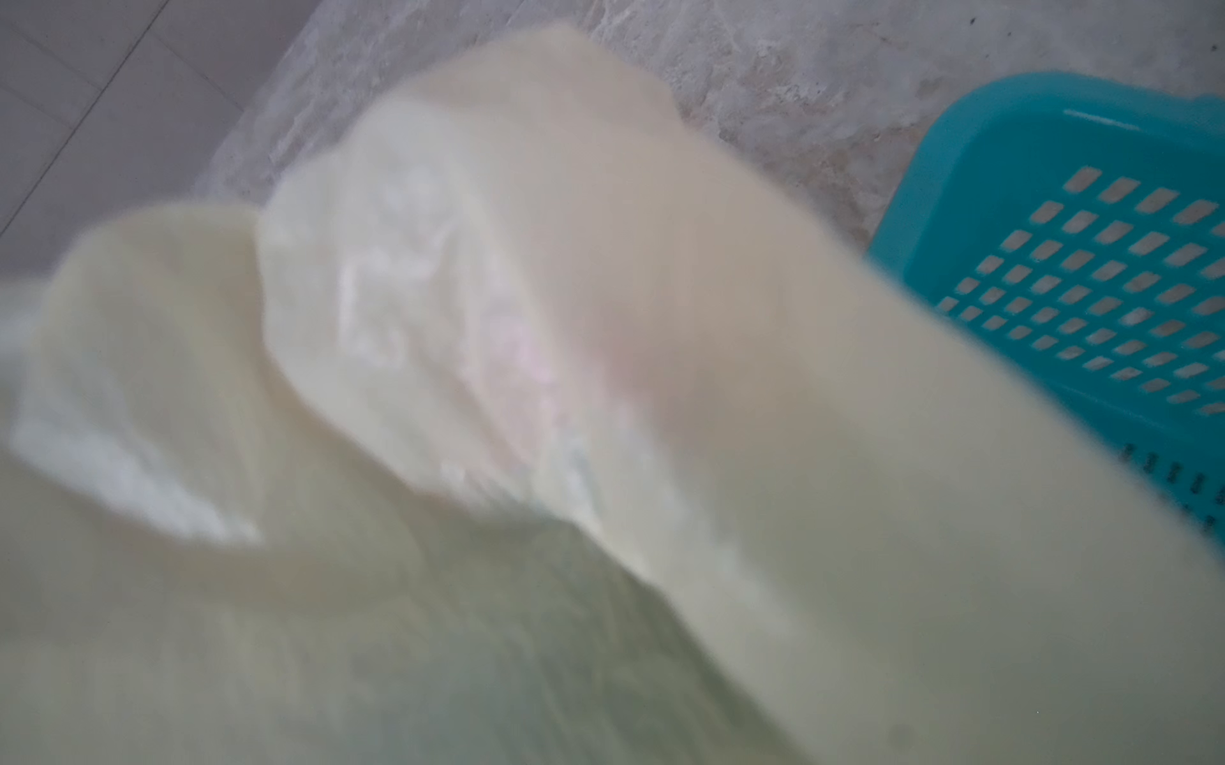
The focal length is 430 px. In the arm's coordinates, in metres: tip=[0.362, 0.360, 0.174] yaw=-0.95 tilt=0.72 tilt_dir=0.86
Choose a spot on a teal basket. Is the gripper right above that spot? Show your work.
Teal basket: pixel (1053, 227)
Where the gripper would land: (654, 562)
Gap right in the picture ≈ 0.154 m
Gap up in the picture ≈ 0.121 m
Picture right, in the arm's axes = (cos(yaw), sin(yaw)) = (cos(-0.95), sin(-0.95)) = (0.582, -0.813)
Picture up, in the arm's axes = (-sin(yaw), cos(yaw)) = (0.813, 0.582)
Move = gap right × picture right + gap up × picture up = 0.154 × (0.582, -0.813) + 0.121 × (0.813, 0.582) = (0.188, -0.055) m
Goal = tip + move = (0.362, 0.360) + (0.188, -0.055) = (0.550, 0.305) m
Distance to move = √(0.188² + (-0.055)²) = 0.196 m
Lined up (within 0.02 m)? 0.196 ≥ 0.02, so no
